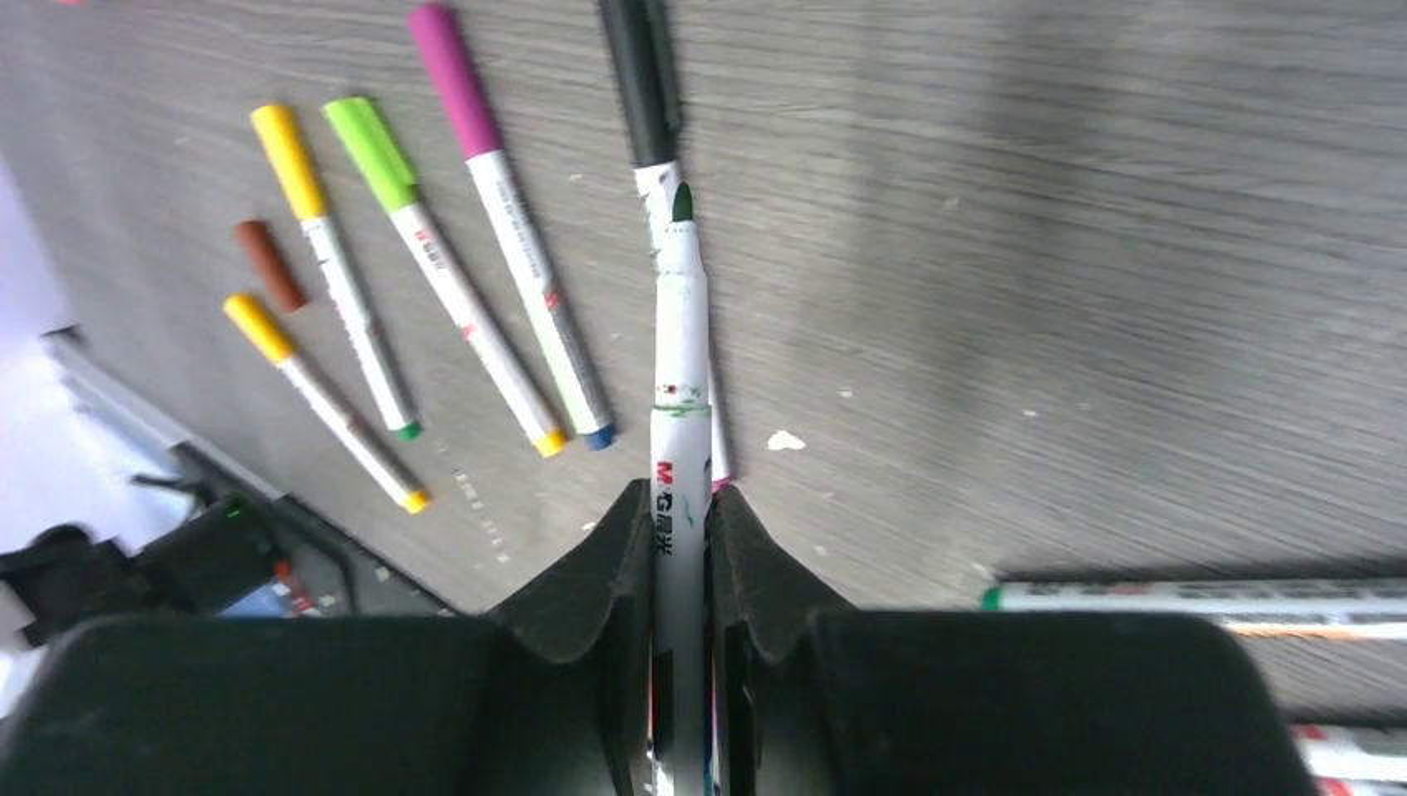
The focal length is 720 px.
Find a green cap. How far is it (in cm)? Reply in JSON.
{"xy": [359, 125], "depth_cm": 23.9}
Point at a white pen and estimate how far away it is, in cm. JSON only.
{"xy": [276, 125], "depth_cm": 26.5}
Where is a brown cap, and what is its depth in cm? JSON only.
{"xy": [251, 232], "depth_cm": 31.4}
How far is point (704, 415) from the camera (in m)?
0.12
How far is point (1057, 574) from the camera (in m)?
0.18
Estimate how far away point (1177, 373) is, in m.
0.14
